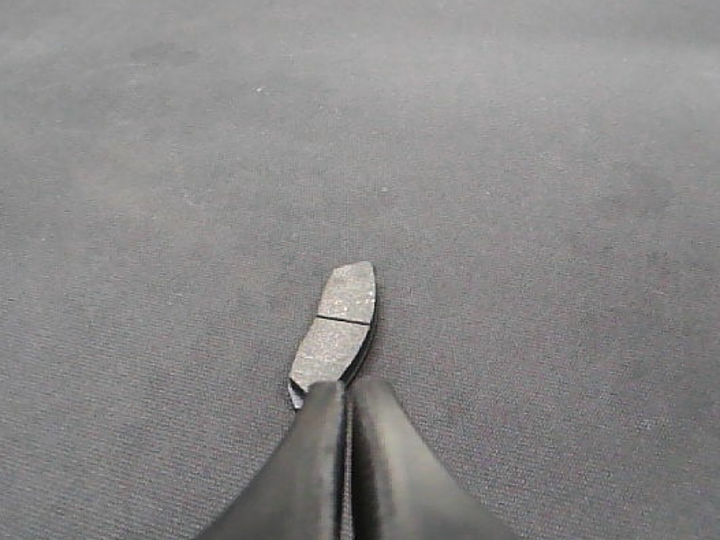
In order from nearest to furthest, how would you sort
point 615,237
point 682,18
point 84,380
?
point 84,380 < point 615,237 < point 682,18

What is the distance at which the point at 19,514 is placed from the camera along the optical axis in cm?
33.2

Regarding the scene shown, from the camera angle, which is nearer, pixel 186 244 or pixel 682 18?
pixel 186 244

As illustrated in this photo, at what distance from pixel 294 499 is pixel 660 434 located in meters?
0.312

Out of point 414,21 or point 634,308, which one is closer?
point 634,308

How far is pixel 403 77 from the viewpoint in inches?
23.45

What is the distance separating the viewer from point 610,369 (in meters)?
0.370

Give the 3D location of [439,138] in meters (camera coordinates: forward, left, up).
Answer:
(0.527, -0.062, 0.103)

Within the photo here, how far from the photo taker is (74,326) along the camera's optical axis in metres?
0.413

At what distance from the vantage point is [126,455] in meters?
0.350

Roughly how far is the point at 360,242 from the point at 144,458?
19.0 cm

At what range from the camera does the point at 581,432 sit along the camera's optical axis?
0.346 m

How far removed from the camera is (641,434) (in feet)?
1.126

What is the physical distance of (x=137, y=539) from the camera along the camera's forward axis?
32.0 centimetres

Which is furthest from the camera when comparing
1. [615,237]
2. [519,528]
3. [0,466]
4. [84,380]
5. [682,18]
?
[682,18]

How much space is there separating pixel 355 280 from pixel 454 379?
87 mm

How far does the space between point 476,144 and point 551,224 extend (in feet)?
0.338

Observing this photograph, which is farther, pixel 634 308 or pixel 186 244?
pixel 186 244

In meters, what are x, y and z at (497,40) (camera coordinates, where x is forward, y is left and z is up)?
(0.631, -0.128, 0.214)

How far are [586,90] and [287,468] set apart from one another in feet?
1.778

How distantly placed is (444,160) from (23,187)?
320 mm

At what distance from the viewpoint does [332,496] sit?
3.33 inches

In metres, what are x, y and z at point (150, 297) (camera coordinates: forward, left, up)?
(0.426, 0.132, -0.017)
